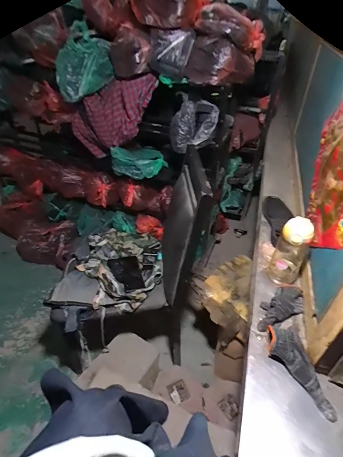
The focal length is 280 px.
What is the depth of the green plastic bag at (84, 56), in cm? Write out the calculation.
Opposite edges: (76, 20), (76, 102)
Real size ≈ 31.7 cm
Size in pixels = 102 - 20 = 82 px
Distance from the camera = focal length * real size / size in pixels = 280 * 31.7 / 82 = 108.2 cm
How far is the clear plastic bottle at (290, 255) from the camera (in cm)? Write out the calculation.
Opposite edges: (304, 217), (277, 284)
Real size ≈ 18.9 cm
Size in pixels = sqrt((304 - 277)^2 + (284 - 217)^2) = 72 px
Distance from the camera = focal length * real size / size in pixels = 280 * 18.9 / 72 = 73.5 cm
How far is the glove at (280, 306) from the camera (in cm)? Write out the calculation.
Opposite edges: (257, 325), (303, 302)
Real size ≈ 12.5 cm
Size in pixels = sqrt((303 - 257)^2 + (325 - 302)^2) = 51 px
Distance from the camera = focal length * real size / size in pixels = 280 * 12.5 / 51 = 68.6 cm
